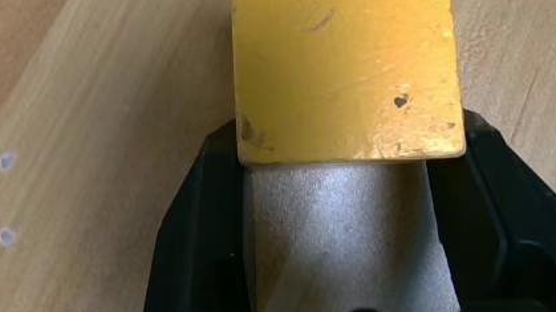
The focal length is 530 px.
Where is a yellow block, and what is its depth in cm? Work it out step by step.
Position in the image: (345, 51)
Opposite edges: (235, 64), (455, 54)
Size in the image = √((455 - 235)² + (64 - 54)²) = 220 px
Actual size ≈ 3.9 cm
Depth = focal length × actual size / size in the image = 530 × 3.9 / 220 = 9.4 cm
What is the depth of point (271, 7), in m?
0.095
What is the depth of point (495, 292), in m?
0.084
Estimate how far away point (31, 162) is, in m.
0.132
